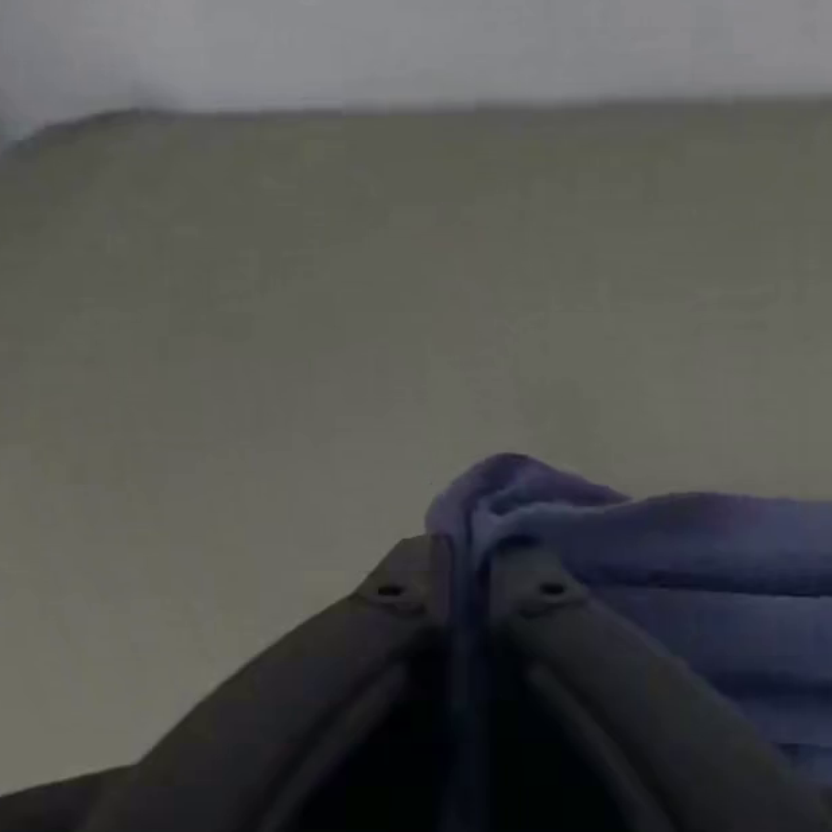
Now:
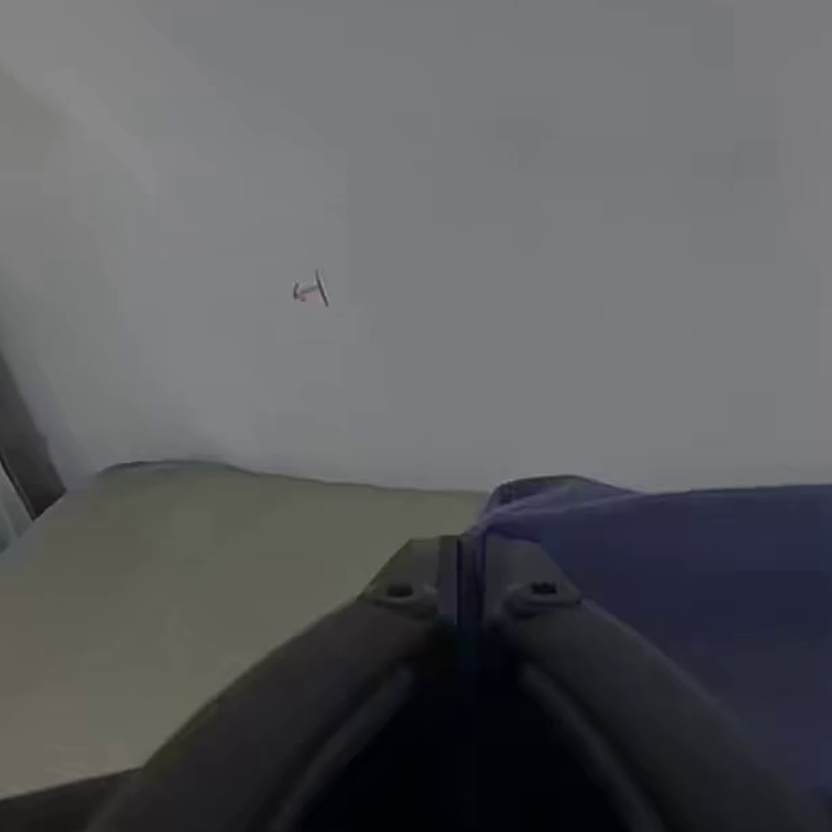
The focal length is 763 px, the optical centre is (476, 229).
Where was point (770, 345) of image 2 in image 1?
out of view
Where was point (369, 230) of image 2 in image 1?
out of view
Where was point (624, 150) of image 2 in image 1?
out of view
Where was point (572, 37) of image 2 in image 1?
out of view
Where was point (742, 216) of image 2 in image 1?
out of view
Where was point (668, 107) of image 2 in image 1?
out of view
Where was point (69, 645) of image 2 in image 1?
[4, 263]
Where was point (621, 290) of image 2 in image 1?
out of view
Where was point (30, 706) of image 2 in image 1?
out of view
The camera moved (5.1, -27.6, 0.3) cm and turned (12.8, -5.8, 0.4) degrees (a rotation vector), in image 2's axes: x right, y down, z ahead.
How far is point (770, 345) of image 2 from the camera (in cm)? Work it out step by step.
Match in image 1: out of view, so can't triangulate
Depth by eye ~ 78.1 cm
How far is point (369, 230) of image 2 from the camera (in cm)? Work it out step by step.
Match in image 1: out of view, so can't triangulate
Depth by eye ~ 84.9 cm
